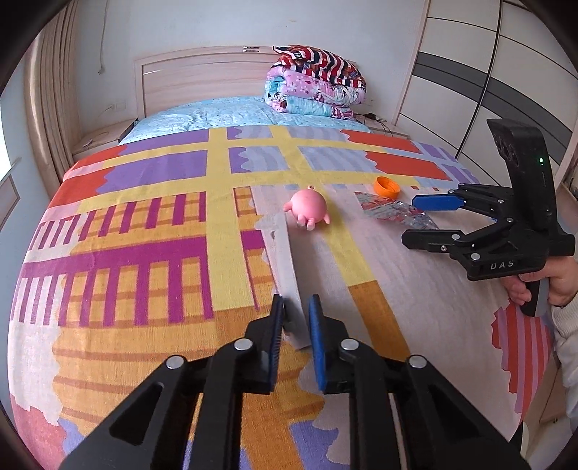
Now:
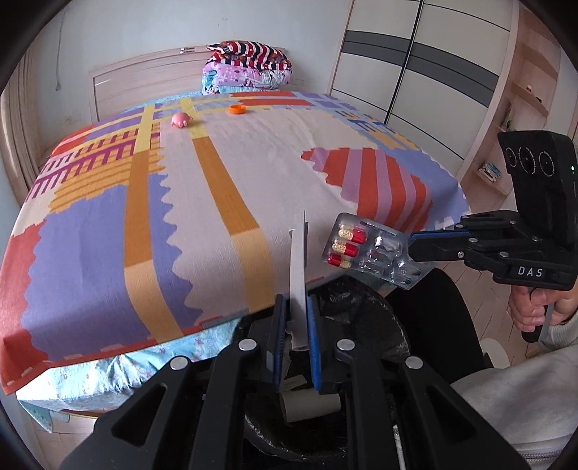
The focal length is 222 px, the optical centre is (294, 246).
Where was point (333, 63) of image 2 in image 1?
[402, 85]
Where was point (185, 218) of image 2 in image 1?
out of view
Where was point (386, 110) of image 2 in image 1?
[457, 148]
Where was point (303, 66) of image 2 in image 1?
[372, 84]
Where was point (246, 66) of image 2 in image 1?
[319, 77]
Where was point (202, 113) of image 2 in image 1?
[328, 180]
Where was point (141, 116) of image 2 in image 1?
[206, 153]
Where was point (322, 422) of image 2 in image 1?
out of view
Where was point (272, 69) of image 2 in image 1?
[345, 85]
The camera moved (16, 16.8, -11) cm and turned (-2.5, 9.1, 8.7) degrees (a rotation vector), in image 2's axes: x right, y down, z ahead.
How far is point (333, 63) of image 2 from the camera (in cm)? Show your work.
Match in image 1: (402, 85)
Lens distortion: too large to triangulate
Depth by eye ≈ 178.4 cm
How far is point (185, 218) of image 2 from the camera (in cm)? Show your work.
Match in image 1: out of view, so can't triangulate
Depth by eye ≈ 16.9 cm
